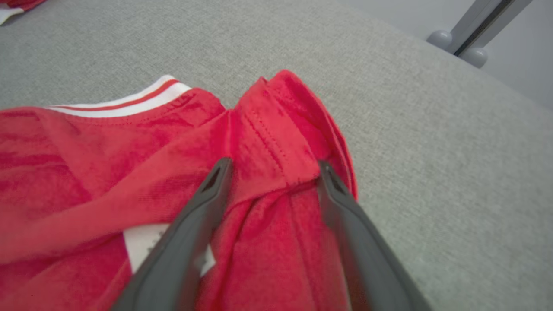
Q: From the garment at pixel (86, 164), how far is the spot at (334, 90)? Roughly is fine. Write numbers in words.
A: Fifteen centimetres.
Q: i need the depth for the garment at pixel (86, 164)
Roughly is fine. Write numbers in words.
A: Ten centimetres.
Q: Between the spot at (394, 118) and the spot at (193, 226), what's closest to the camera?
A: The spot at (193, 226).
Q: Between the spot at (133, 41) and the spot at (321, 12), how far is it? Roughly is fine. Write numbers in words.
A: Sixteen centimetres.
Q: Please report the distance between the lens and the spot at (133, 41). Roughly is fine. Write numbers in words.
A: Fifteen centimetres.
Q: Where along the depth axis is the spot at (321, 12), counting from the camera? Roughly is fine. Write numbers in words.
A: Nineteen centimetres.
Q: From this vantage point, how far off is the spot at (334, 90)? Roughly is fine. Write numbers in words.
A: Fourteen centimetres.
Q: Tell me the distance between the spot at (208, 55) and the spot at (193, 226). Roughly is fine. Write numbers in words.
A: Thirteen centimetres.
